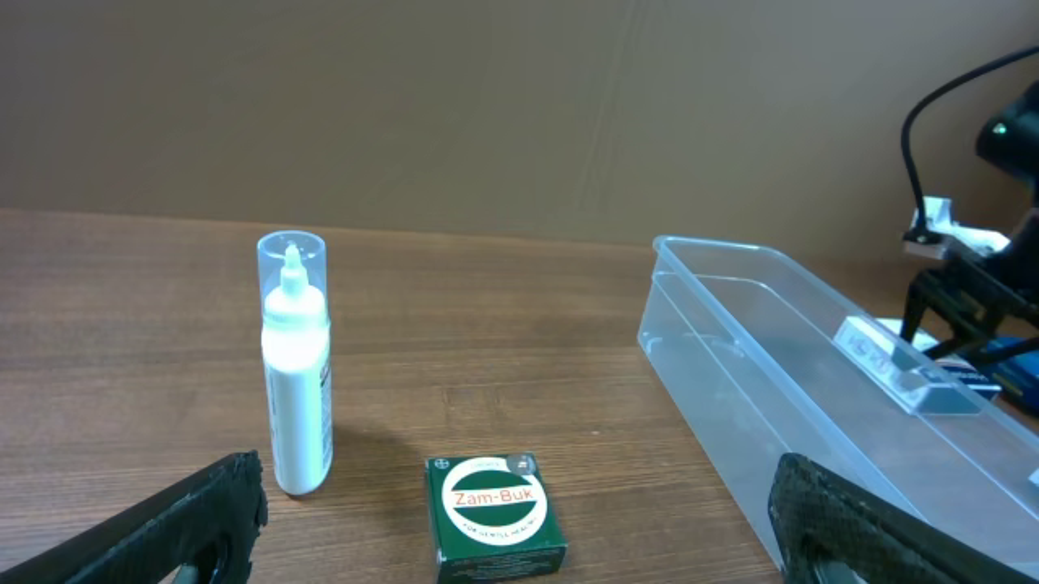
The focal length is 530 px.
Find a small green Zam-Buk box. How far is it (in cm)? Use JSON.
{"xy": [499, 542], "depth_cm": 25.6}
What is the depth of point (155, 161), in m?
0.506
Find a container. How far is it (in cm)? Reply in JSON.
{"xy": [929, 432], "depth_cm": 33.5}
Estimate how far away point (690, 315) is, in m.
0.395
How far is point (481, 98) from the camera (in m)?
0.550
